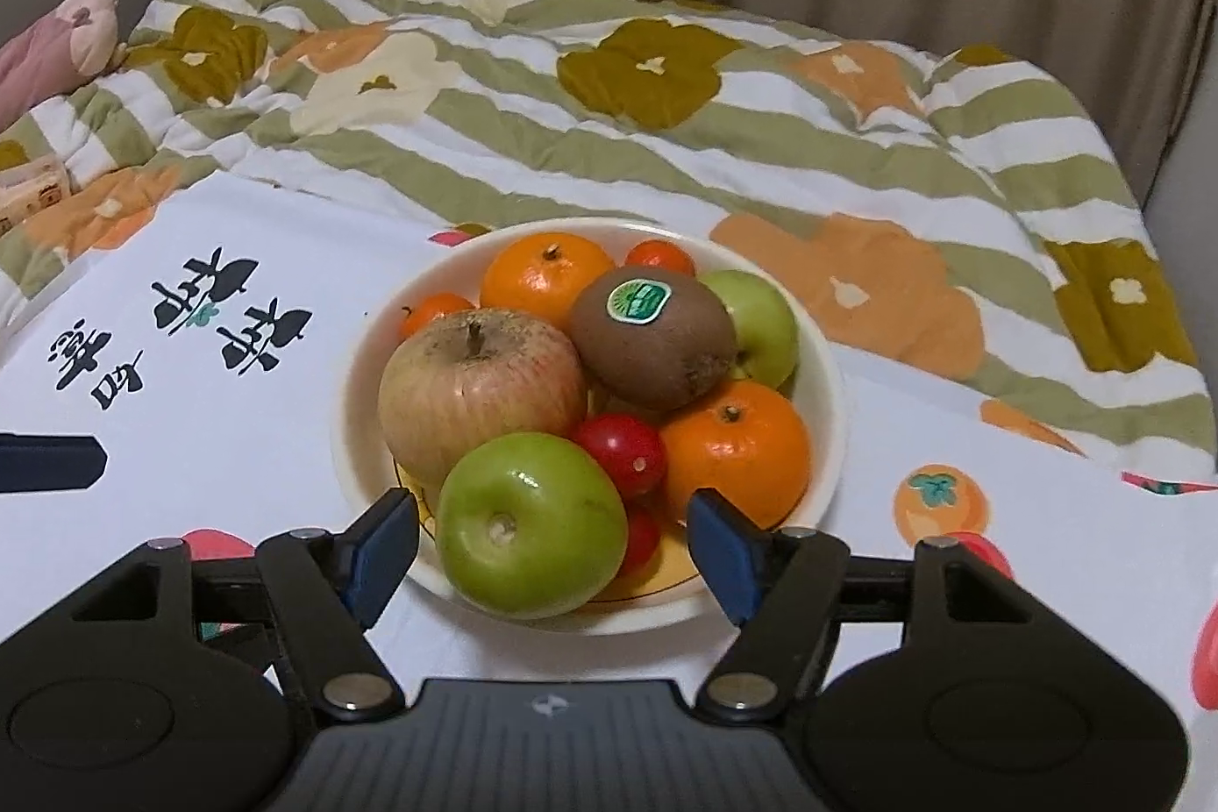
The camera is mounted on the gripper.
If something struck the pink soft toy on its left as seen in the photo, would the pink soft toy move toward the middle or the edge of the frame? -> the middle
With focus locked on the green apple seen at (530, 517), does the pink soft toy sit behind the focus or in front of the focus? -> behind the focus
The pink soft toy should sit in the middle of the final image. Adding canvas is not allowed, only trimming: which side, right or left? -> right
